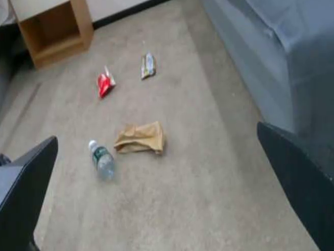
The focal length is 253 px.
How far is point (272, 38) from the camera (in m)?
0.527
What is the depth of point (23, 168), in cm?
9.0
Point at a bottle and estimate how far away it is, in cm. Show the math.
Pixel: (101, 161)
Opposite edges: (92, 162), (113, 156)
Apparent size = √((113 − 92)² + (162 − 156)²) = 22 px
True size ≈ 6.8 cm
Depth = focal length × true size ÷ apparent size = 253 × 6.8 ÷ 22 = 78.2 cm
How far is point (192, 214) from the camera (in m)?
0.647
